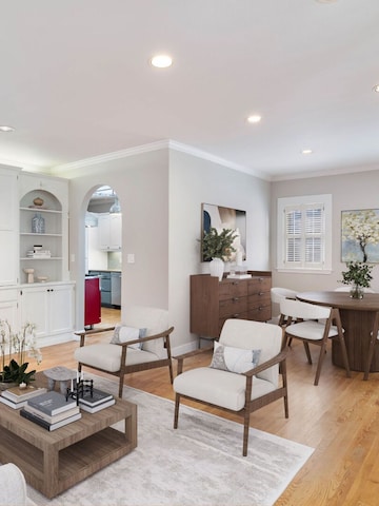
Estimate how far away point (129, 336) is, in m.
3.762
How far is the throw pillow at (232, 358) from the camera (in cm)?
292.6
